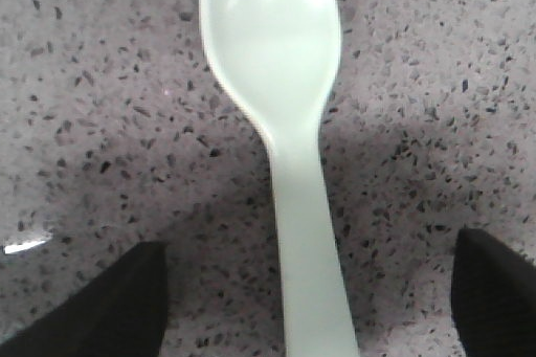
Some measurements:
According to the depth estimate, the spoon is 0.115 m from the camera.
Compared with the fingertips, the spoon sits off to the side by 0.008 m to the left.
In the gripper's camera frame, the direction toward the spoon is up.
